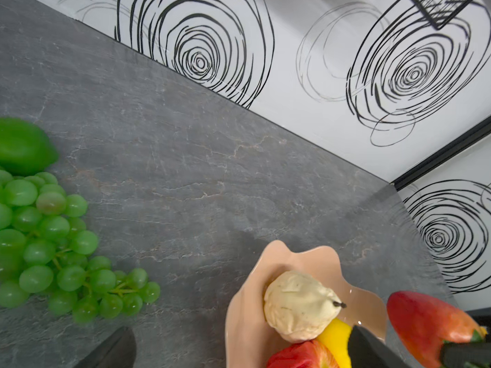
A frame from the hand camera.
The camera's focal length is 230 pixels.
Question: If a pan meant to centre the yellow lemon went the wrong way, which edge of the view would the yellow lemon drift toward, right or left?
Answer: right

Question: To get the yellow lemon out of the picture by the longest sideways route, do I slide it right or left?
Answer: left

